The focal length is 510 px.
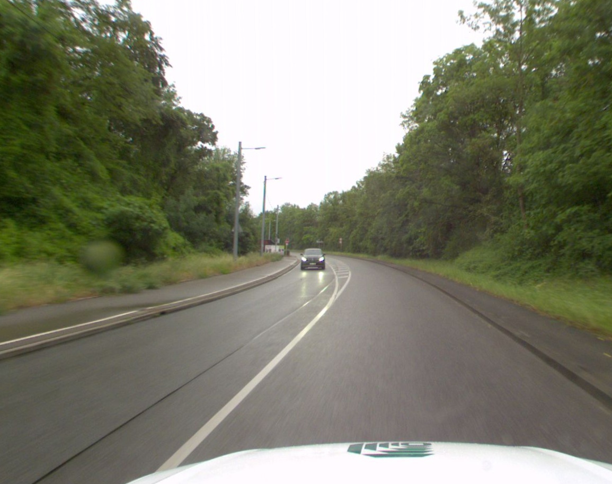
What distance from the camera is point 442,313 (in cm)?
1191

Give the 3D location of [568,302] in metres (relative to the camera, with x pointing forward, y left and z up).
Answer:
(9.39, -5.17, -1.17)

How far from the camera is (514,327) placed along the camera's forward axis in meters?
8.65

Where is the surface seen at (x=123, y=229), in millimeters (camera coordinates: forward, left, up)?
(22704, 7285, 509)

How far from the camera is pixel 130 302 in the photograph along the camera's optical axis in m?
14.7

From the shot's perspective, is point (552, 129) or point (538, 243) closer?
point (552, 129)

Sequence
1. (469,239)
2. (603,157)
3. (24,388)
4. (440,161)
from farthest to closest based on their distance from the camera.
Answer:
1. (440,161)
2. (469,239)
3. (603,157)
4. (24,388)

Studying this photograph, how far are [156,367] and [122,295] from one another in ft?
32.9

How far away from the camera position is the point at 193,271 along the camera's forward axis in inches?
969

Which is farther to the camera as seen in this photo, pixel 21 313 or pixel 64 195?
pixel 64 195

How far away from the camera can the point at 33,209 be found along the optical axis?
815 inches

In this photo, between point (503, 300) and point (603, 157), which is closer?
point (503, 300)

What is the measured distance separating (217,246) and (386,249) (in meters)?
32.6

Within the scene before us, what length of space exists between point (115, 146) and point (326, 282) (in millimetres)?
16067

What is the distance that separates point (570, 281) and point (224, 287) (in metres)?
12.8

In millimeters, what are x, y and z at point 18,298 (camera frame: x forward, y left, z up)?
(12822, 6350, -1284)

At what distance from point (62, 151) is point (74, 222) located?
6062 millimetres

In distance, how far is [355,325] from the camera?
10424 mm

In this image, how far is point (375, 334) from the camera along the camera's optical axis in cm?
913

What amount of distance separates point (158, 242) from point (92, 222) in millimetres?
2719

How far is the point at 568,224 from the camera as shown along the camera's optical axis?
18.9m

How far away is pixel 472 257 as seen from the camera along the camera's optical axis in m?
26.4

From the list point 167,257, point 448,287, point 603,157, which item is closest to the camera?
point 603,157
